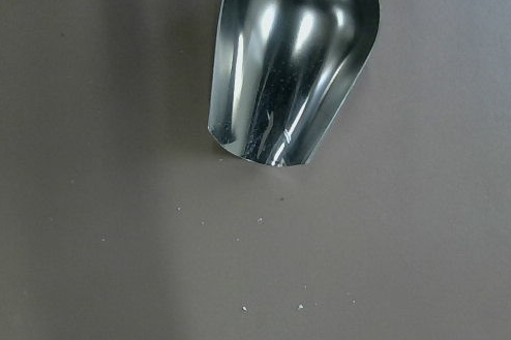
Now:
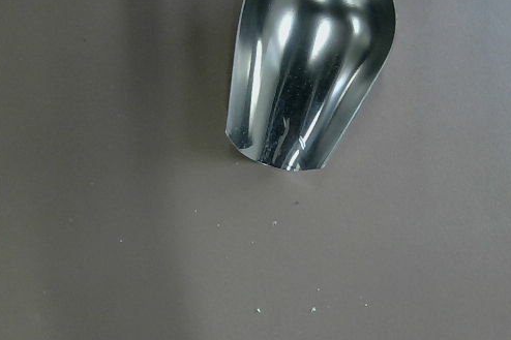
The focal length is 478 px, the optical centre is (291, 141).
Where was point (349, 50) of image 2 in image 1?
[333, 42]
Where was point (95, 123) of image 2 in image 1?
[75, 120]
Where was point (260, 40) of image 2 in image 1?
[241, 33]
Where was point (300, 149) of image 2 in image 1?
[285, 144]
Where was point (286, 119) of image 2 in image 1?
[270, 114]
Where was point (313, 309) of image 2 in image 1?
[300, 307]
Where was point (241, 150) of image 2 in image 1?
[224, 146]
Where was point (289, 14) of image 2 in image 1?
[271, 7]
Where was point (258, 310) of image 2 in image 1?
[243, 308]
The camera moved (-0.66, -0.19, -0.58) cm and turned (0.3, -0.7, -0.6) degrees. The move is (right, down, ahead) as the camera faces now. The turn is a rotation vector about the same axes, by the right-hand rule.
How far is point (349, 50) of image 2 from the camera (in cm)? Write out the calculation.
Same point in image 1: (333, 42)
Lens distortion: small
With the camera's turn undone = (333, 42) rotated by (-0.3, 0.7, 0.6) degrees = (340, 45)
Shift in x = 340 − 349 = -9 px, too small to triangulate
Depth by eye ≈ 30.9 cm
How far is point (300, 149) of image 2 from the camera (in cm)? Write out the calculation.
Same point in image 1: (285, 144)
Lens distortion: small
With the camera's turn undone = (285, 144) rotated by (-0.3, 0.7, 0.6) degrees = (291, 146)
Shift in x = 291 − 300 = -9 px, too small to triangulate
Depth by eye ≈ 31.8 cm
